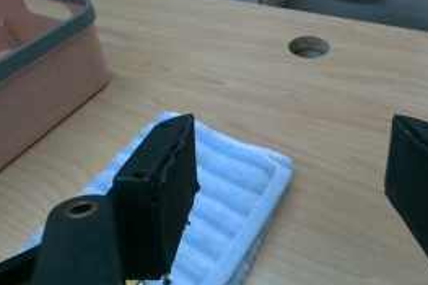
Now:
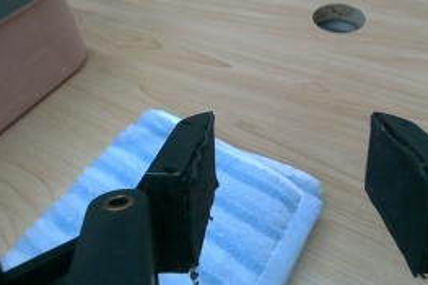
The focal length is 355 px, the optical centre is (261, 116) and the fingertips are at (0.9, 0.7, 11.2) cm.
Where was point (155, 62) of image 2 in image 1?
[164, 81]
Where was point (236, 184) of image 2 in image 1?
[230, 161]
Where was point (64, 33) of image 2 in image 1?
[93, 60]
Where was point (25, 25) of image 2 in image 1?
[69, 53]
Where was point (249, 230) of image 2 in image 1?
[239, 190]
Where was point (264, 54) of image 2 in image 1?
[250, 74]
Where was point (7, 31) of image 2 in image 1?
[58, 57]
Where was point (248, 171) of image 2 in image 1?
[238, 151]
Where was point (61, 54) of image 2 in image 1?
[91, 76]
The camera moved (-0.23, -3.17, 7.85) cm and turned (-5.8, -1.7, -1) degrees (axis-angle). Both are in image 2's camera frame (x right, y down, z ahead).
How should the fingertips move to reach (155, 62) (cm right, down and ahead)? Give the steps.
Match in image 1: (164, 81)
Lens distortion: small
Without the rotation = (164, 81) rotated by (5.8, 1.7, 1) degrees = (175, 43)
Parallax in x = 175 - 155 = 20 px
Pixels from centre = 175 - 261 = -86 px
Depth = (focal length * move right - pixels from centre * move ahead) / parallax = (355 * (-0.23) - (-86) * 7.85) / 20 = (-81.65 - (-675.1)) / 20 = 593.45 / 20 = 29.7 cm
Right of the camera = (x - centre x) * depth / focal length = (155 - 261) * 29.7 / 355 = -8.9 cm
Down from the camera = (y - centre y) * depth / focal length = (62 - 116) * 29.7 / 355 = -4.5 cm
Offset = (right, down, depth) - fingertips = (-8.9, -4.5, 29.7) - (0.9, 0.7, 11.2) = (-9.8, -5.2, 18.5) cm
Would closing now pinch that exact spot? no
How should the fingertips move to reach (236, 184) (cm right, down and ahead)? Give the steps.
Match in image 1: (230, 161)
Lens distortion: small
Without the rotation = (230, 161) rotated by (5.8, 1.7, 1) degrees = (240, 124)
Parallax in y = 124 - 184 = -60 px
Pixels from centre = 124 - 116 = 8 px
Depth = (focal length * move down - pixels from centre * move ahead) / parallax = (355 * (-3.17) - 8 * 7.85) / (-60) = (-1125.35 - 62.8) / (-60) = -1188.15 / (-60) = 19.8 cm
Right of the camera = (x - centre x) * depth / focal length = (236 - 261) * 19.8 / 355 = -1.4 cm
Down from the camera = (y - centre y) * depth / focal length = (184 - 116) * 19.8 / 355 = 3.8 cm
Offset = (right, down, depth) - fingertips = (-1.4, 3.8, 19.8) - (0.9, 0.7, 11.2) = (-2.3, 3.1, 8.6) cm
Would closing now pinch that exact spot? no
